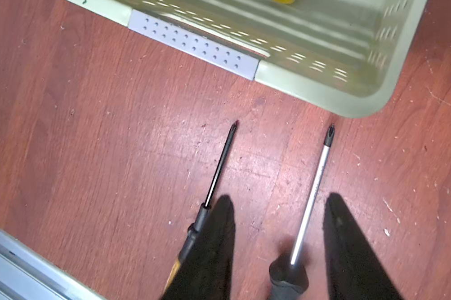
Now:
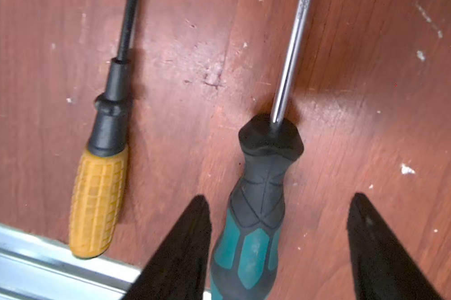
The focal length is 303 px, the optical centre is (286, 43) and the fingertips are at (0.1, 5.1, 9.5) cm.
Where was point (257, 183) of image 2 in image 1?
out of view
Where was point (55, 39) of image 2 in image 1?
[170, 184]
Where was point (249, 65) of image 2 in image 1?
[279, 220]
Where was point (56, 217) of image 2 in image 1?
out of view
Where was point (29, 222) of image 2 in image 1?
out of view
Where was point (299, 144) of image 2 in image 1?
[305, 282]
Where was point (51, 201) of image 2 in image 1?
[143, 290]
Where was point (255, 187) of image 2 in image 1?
out of view
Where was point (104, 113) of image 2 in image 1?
[191, 238]
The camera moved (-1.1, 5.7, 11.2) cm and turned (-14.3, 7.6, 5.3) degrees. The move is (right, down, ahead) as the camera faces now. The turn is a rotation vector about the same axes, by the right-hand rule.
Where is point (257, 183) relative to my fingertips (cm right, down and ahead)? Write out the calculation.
Same point in image 1: out of view, so can't triangulate
Depth by eye ≈ 13.2 cm
Right of the camera ≈ -1.3 cm
Down from the camera ≈ 5.7 cm
Offset = (right, down, depth) - fingertips = (-1.3, 5.7, 13.2) - (0.1, 5.1, 9.5) = (-1.4, 0.6, 3.7) cm
If I closed now, would that point be between the fingertips? no
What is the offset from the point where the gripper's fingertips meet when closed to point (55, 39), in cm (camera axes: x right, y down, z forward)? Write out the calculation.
Same point in image 1: (170, 184)
Lens distortion: small
Corrected for the turn = (170, 184) rotated by (14.3, -7.6, -5.3) degrees = (144, 117)
Shift in x = 144 - 55 = 89 px
Pixels from centre = 144 - 286 = -142 px
Depth = (focal length * move right - pixels from centre * move ahead) / shift = (303 * (-1.1) - (-142) * 11.2) / 89 = (-333.3 - (-1590.4)) / 89 = 1257.1 / 89 = 14.1 cm
Right of the camera = (x - centre x) * depth / focal length = (55 - 286) * 14.1 / 303 = -10.7 cm
Down from the camera = (y - centre y) * depth / focal length = (39 - 43) * 14.1 / 303 = -0.2 cm
Offset = (right, down, depth) - fingertips = (-10.7, -0.2, 14.1) - (0.1, 5.1, 9.5) = (-10.8, -5.3, 4.6) cm
If I closed now, would that point be between the fingertips? no
